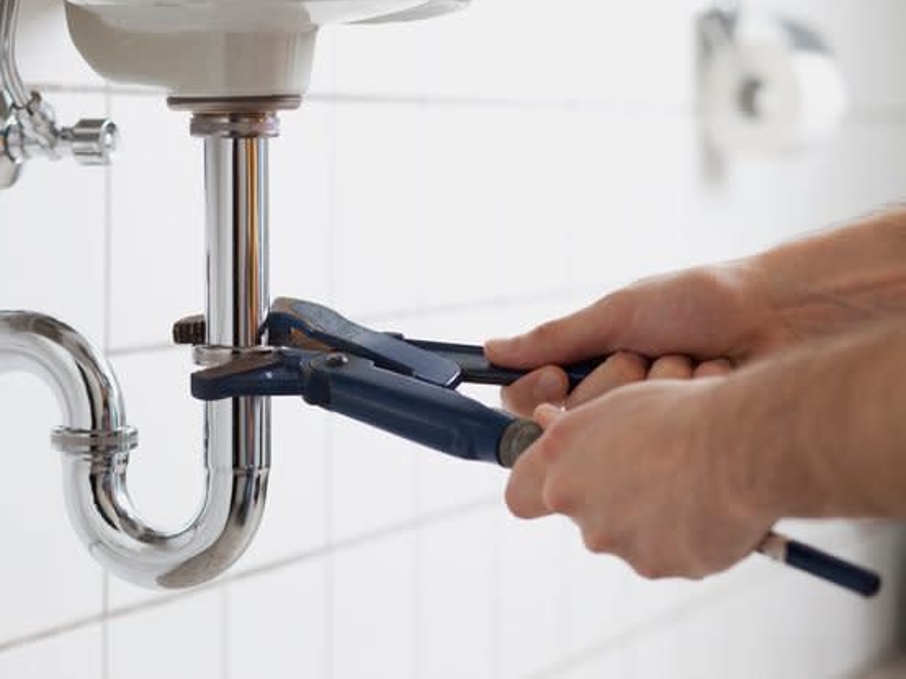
Operator: Guess how far the toilet paper holder at (762, 82) is from the lens. Reply in plain English.
Robot: About 2.03 m.
Operator: Compute the depth of the chrome drain pipe at (95, 385) in camera coordinates. Reply in plain English.
Robot: That's 1.30 m.
Operator: From the camera, how far is point (352, 72)? Reply in plain English.
Robot: Close to 1.64 m.
Operator: Does point (430, 167) fall at a range of less than 3 m from the camera? True or false?
Robot: True.
Operator: For the log: distance between the toilet paper holder at (762, 82) and point (352, 72)? Reply in plain English.
Robot: I'd say 0.51 m.
Operator: Need the farther of point (596, 321) and point (862, 188) from the camera. Reply in plain English.
Robot: Farther: point (862, 188)
